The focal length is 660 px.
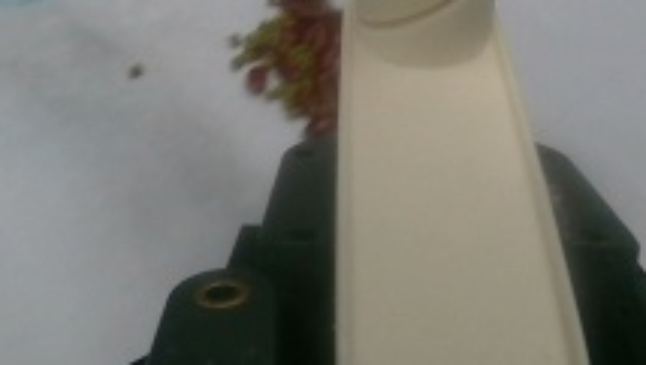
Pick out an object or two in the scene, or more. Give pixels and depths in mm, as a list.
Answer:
- crumbs (294, 49): 273 mm

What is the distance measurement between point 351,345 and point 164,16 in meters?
0.249

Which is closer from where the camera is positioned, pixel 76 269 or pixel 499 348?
pixel 499 348

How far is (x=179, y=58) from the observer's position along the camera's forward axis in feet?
0.899

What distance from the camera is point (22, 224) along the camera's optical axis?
219 mm

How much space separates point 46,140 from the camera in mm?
243

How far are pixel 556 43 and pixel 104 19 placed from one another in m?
0.200

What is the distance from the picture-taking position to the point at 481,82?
0.317 ft

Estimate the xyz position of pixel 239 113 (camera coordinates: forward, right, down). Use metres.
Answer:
(0.254, -0.031, -0.027)

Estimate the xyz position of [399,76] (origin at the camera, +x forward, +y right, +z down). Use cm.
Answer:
(10.0, 1.2, -1.6)

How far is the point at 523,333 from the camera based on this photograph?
2.75 inches

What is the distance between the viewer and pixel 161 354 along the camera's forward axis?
0.211 ft

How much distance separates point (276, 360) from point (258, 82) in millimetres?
209

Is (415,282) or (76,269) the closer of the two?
(415,282)

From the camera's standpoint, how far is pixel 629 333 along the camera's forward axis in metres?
0.070

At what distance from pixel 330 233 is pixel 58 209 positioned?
0.543ft

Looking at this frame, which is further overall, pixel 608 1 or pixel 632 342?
pixel 608 1

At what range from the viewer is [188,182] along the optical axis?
232mm
